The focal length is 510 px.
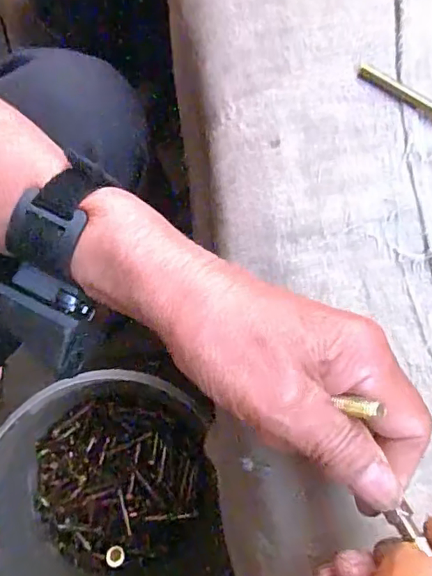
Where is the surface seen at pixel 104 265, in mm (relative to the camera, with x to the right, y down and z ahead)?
(-50, -10, 223)

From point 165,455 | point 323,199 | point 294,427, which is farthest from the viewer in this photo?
point 165,455

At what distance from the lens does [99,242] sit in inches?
8.69

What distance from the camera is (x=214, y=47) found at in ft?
0.979

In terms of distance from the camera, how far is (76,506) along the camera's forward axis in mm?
651

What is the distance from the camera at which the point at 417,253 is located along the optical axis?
0.286 metres

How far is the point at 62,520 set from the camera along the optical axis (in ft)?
2.128

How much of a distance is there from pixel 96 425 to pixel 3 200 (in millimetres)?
478

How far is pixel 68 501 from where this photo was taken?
65.3 centimetres

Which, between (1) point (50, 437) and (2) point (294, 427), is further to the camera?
(1) point (50, 437)

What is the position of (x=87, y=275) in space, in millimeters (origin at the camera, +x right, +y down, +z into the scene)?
(-60, -6, 232)

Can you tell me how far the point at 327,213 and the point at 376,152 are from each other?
0.049 m

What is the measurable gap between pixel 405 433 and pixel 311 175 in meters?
0.145

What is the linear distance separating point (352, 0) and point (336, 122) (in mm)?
81

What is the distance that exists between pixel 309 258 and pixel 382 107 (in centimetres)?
10.5

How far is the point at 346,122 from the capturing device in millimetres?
292

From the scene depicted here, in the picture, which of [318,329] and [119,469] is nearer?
[318,329]

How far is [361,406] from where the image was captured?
19.3 cm

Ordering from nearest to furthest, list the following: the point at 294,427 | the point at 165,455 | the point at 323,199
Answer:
the point at 294,427
the point at 323,199
the point at 165,455

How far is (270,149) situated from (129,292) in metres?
0.126

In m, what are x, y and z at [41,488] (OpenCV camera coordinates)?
(-0.227, 0.260, 0.659)

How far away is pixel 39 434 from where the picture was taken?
650 mm
